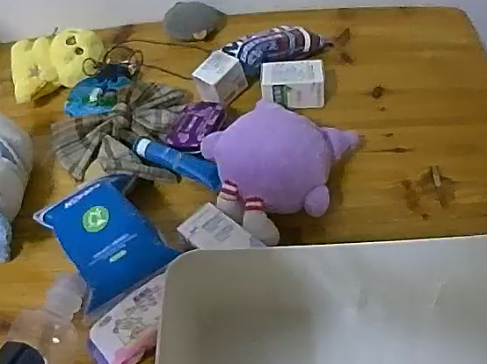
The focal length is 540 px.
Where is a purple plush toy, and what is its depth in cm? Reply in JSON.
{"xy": [273, 157], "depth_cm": 44.4}
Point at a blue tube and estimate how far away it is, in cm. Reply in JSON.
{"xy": [156, 153], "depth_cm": 50.4}
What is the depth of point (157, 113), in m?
0.540
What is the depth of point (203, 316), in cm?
37.1
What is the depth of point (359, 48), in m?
0.607
